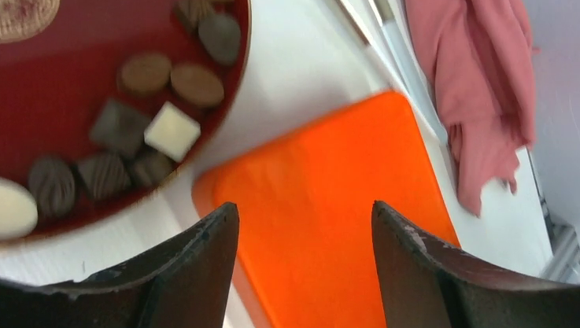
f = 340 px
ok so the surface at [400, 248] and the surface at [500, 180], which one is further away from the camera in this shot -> the surface at [500, 180]
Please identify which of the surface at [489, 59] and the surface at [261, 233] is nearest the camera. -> the surface at [261, 233]
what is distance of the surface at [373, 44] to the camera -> 31.3 cm
